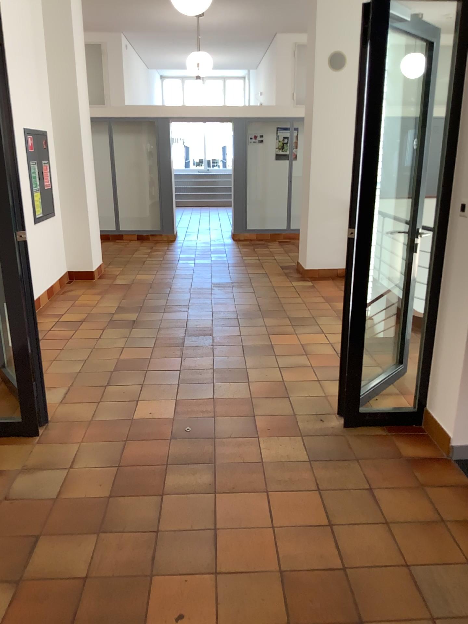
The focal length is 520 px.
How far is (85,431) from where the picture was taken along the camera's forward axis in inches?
120

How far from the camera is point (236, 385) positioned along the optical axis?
3670 millimetres

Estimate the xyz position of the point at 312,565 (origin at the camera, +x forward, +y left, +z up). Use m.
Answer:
(2.06, -0.31, -1.04)

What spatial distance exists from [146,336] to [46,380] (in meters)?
1.06

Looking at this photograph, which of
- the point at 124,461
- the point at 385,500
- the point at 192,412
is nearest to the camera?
the point at 385,500

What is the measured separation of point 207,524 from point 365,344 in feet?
7.30

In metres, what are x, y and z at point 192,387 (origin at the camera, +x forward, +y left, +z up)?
(3.63, 0.28, -0.58)

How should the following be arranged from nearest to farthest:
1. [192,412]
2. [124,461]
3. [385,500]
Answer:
[385,500]
[124,461]
[192,412]

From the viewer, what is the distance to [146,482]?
2578 millimetres

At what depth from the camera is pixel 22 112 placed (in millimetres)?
4391

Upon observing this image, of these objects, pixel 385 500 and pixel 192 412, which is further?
pixel 192 412

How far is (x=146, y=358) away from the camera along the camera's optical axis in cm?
413

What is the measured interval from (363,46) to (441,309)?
142 cm

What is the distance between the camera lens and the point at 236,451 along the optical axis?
2.86m

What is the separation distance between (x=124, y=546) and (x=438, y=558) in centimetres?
129

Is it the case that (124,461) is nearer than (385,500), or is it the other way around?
(385,500)

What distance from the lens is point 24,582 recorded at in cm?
197

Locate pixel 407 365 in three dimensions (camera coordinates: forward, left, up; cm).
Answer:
(358, -121, -42)

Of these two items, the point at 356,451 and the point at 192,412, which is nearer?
the point at 356,451

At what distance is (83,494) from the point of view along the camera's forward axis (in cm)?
248

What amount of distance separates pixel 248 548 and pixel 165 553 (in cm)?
34

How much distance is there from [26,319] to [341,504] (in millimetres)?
1878

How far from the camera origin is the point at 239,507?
2.39 meters
